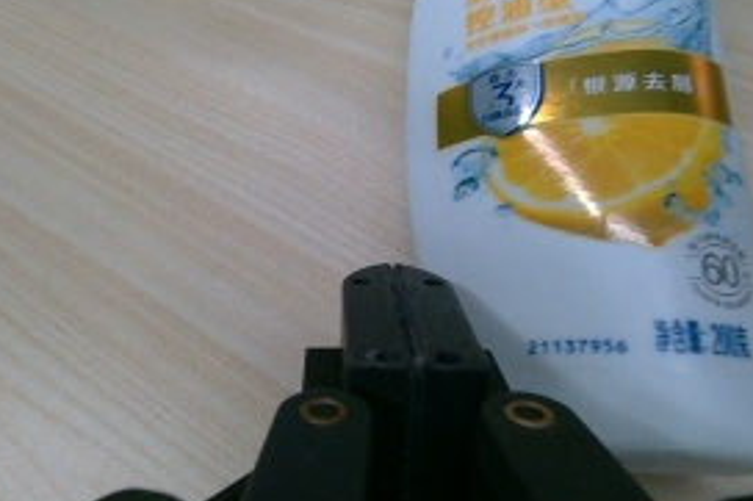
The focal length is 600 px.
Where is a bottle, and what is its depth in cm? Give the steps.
Pixel: (582, 214)
Opposite edges: (416, 236), (746, 178)
Size in pixels = sqrt((746 - 416)^2 + (236 - 178)^2) = 335 px
True size ≈ 5.6 cm
Depth = focal length * true size / size in pixels = 600 * 5.6 / 335 = 10.0 cm
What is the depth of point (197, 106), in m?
0.160
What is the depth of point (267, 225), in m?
0.144
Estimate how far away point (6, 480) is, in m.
0.132
